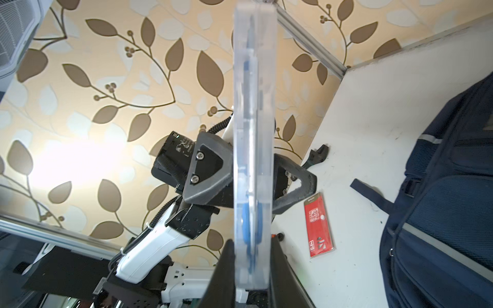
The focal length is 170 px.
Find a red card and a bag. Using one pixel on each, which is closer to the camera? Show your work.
Red card: at (321, 245), depth ≈ 46.6 cm
Bag: at (437, 236), depth ≈ 22.5 cm
Comparison: 22.5 < 46.6
Answer: bag
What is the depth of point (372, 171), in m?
0.438
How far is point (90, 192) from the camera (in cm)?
58.6
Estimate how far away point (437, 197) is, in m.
0.246
